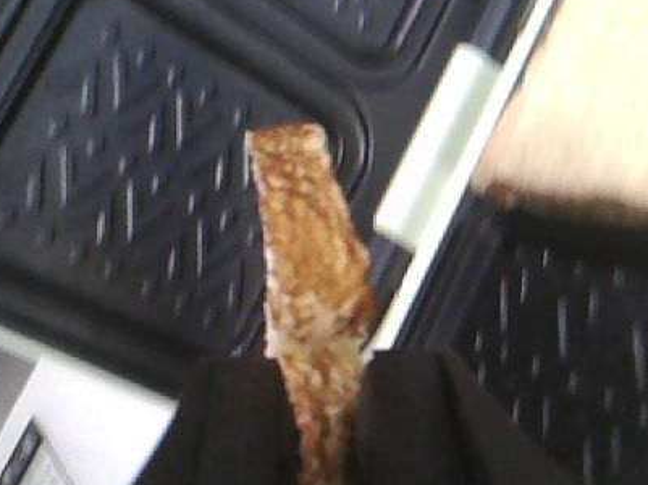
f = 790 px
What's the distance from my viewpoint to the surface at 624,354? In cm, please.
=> It's 22.7 cm away.
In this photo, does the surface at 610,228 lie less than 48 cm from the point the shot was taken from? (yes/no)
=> Yes.
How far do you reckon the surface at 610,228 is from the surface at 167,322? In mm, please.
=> It's about 145 mm.
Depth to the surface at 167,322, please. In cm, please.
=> Looks like 26.9 cm.
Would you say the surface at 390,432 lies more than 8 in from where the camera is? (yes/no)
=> No.
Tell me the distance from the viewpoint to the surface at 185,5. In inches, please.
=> 10.2 in, roughly.
